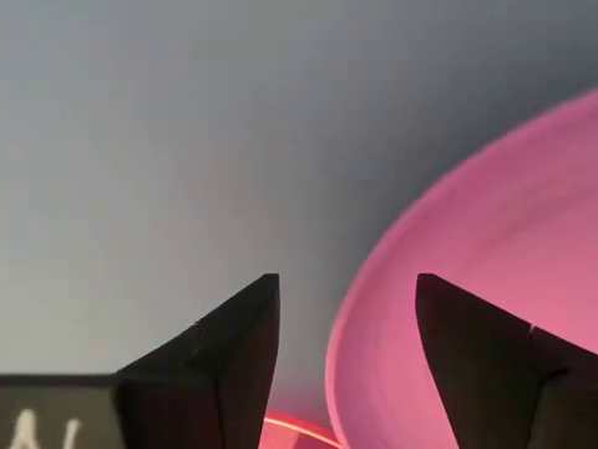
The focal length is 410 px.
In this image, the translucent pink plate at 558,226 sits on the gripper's right.
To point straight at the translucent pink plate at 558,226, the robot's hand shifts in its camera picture up.
